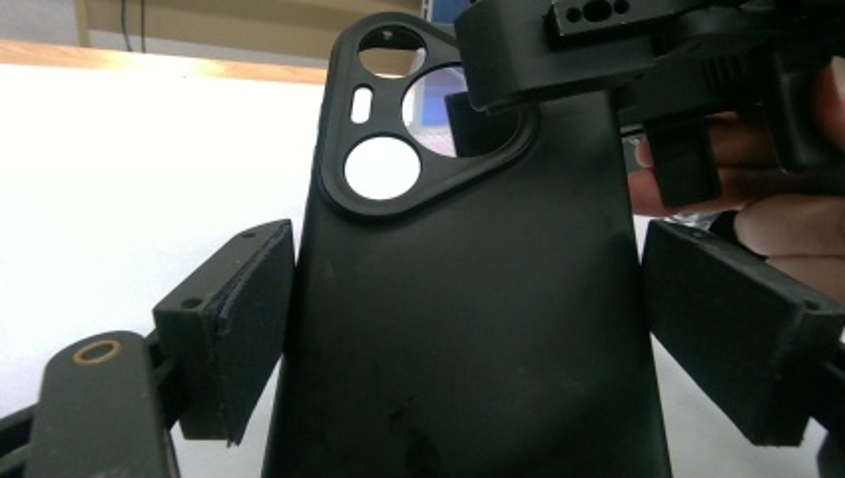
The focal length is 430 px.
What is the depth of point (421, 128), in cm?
41.0
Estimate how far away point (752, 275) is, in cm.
6.7
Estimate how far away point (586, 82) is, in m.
0.094
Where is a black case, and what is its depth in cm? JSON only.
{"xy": [467, 371], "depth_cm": 7.9}
